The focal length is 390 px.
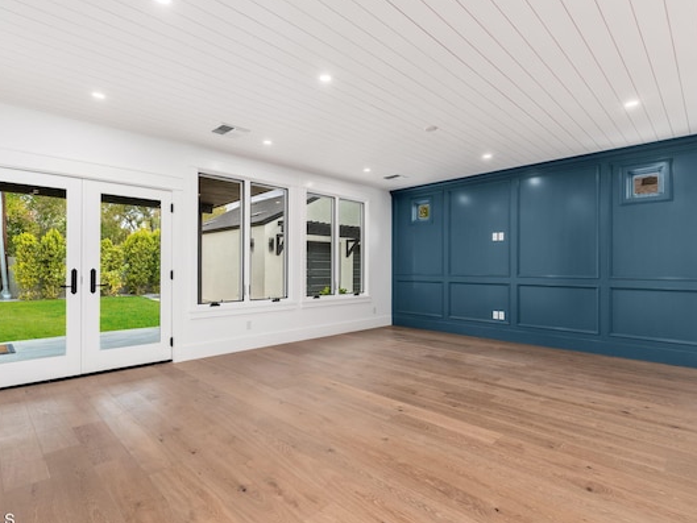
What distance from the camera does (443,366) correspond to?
4.57 meters

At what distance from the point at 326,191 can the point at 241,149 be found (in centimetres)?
182

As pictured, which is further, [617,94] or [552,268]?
[552,268]

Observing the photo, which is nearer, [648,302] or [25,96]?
[25,96]

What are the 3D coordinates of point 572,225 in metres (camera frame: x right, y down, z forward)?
(3.21, -0.51, 5.62)

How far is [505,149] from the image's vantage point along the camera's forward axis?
5.14 metres

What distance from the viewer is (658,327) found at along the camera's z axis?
4898 millimetres

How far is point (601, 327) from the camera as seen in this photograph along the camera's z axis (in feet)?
17.5

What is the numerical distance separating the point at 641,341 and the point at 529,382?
7.23 ft

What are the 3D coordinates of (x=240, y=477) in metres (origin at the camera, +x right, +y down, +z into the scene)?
(-0.60, 1.21, 2.14)

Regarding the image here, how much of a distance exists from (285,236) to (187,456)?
3.99 metres

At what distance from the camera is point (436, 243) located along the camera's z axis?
7.18 metres

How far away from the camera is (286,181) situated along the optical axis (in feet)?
19.5

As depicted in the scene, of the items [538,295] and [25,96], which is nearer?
[25,96]

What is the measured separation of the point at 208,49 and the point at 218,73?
347mm

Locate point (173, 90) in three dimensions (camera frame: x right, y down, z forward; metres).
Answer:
(-1.53, -1.50, 3.36)

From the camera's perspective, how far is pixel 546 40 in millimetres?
2676

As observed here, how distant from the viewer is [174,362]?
465 centimetres

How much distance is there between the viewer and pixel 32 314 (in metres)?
3.75

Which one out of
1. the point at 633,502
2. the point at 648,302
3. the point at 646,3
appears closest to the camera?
the point at 633,502

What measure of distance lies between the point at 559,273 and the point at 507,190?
5.02 ft

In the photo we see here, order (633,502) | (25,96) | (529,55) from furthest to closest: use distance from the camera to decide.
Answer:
(25,96) → (529,55) → (633,502)

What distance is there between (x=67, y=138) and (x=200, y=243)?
5.78ft
